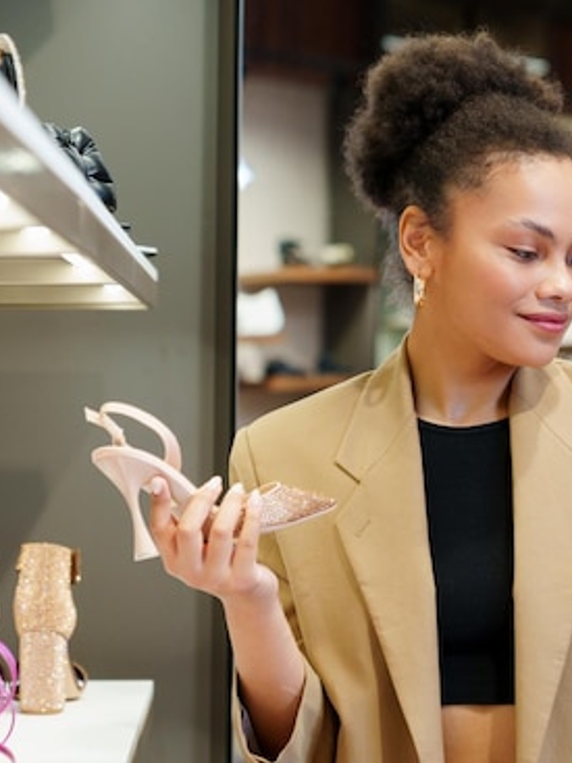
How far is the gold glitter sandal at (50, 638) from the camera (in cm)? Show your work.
Edges: (44, 542), (47, 714)
Actual span ~ 25.1 cm
Apparent span = sqrt((47 - 44)**2 + (714 - 542)**2) = 172 px
Focal length ~ 1460 px
Distance = focal length * actual span / apparent span = 1460 * 25.1 / 172 = 213.1 cm
